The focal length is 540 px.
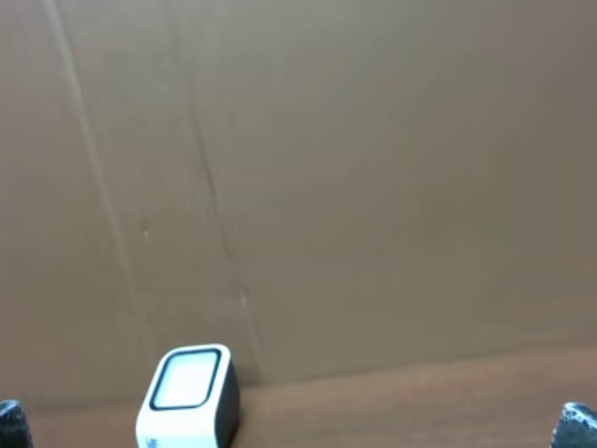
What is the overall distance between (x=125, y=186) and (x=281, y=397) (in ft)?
1.064

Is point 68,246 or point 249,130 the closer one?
point 249,130

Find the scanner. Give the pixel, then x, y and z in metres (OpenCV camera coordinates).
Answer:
(189, 412), at (-0.113, 0.195, 0.551)

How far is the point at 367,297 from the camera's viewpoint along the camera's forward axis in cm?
65.7

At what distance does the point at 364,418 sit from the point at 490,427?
131mm

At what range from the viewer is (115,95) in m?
0.637

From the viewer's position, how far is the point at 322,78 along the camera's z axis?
23.72 inches

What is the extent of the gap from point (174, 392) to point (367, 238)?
0.279 meters

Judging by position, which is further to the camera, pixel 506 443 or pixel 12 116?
pixel 12 116

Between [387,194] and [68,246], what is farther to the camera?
[68,246]

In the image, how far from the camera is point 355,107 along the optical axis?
60.5cm

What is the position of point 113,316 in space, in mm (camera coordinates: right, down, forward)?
(-246, 123, 709)

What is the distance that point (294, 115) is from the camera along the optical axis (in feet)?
2.024

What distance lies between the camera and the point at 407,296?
649 mm

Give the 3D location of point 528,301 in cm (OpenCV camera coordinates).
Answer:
(26.9, 9.0, 63.1)

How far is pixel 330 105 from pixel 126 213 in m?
0.286

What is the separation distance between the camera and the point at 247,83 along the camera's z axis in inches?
24.19

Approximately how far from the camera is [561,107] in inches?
22.73
